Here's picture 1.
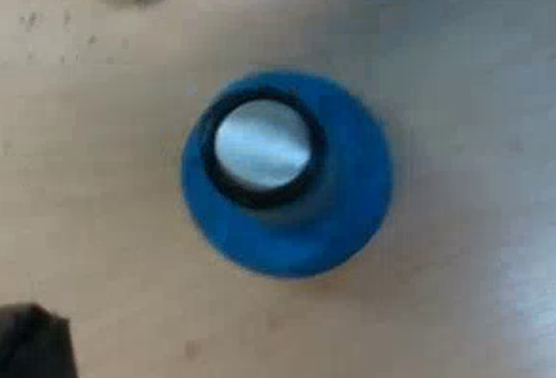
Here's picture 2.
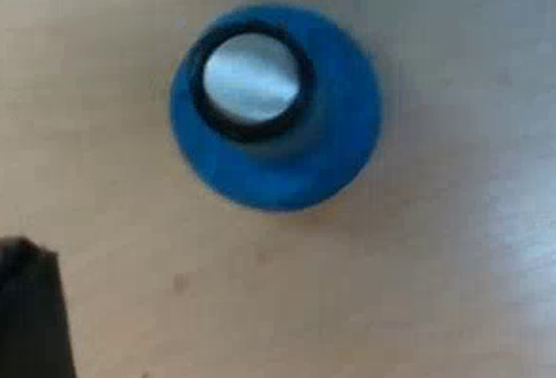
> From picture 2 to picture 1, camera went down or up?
up
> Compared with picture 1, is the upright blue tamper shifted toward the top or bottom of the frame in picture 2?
top
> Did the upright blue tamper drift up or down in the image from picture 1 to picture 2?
up
